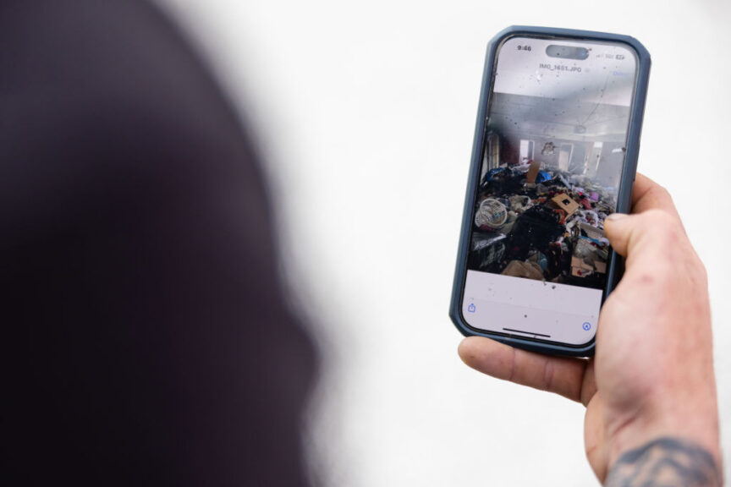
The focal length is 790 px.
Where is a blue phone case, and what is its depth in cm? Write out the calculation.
Position in the image: (477, 162)
Edge pixels: (502, 342), (586, 30)
Span in pixels = √((586 - 502)² + (342 - 30)²) = 323 px
Real span ≈ 15.7 cm
Depth = focal length · real span / span in pixels = 790 · 15.7 / 323 = 38.4 cm
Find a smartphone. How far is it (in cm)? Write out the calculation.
Position in the image: (549, 186)
Edge pixels: (519, 346), (577, 31)
Span in pixels = √((577 - 519)² + (346 - 31)²) = 320 px
Real span ≈ 15.7 cm
Depth = focal length · real span / span in pixels = 790 · 15.7 / 320 = 38.8 cm
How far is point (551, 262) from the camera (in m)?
0.388
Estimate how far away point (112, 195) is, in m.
0.453
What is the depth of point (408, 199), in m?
0.465
